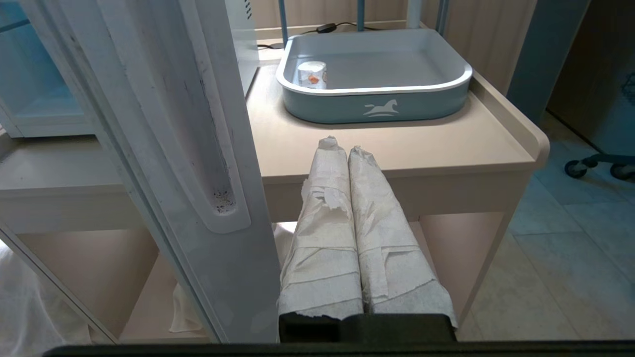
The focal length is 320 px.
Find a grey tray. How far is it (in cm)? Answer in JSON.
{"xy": [400, 75], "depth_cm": 69.7}
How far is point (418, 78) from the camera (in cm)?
67.7
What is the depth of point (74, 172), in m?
0.47
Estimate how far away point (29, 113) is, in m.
0.52
